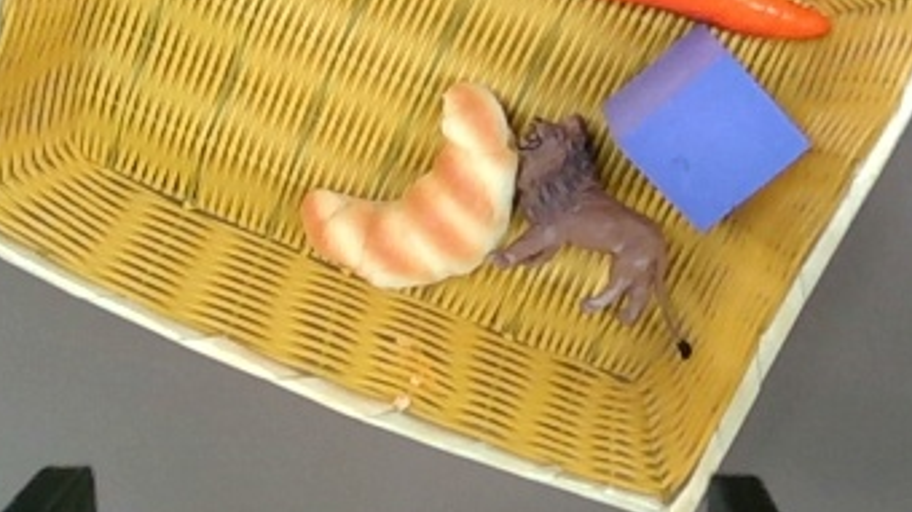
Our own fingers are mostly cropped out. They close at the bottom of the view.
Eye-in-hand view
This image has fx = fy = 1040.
Sideways move to line up with the yellow basket at (210, 46), please. Use cm.

11.9 cm to the left

Sideways move to line up with the purple block at (698, 127), please. Use cm.

10.6 cm to the right

In the image seen by the wrist camera, must the arm shift upward or downward to aim at the yellow basket at (210, 46)?

up

Would a 70 cm advance of the TCP along its approach vector fall short of the yellow basket at (210, 46)?

no

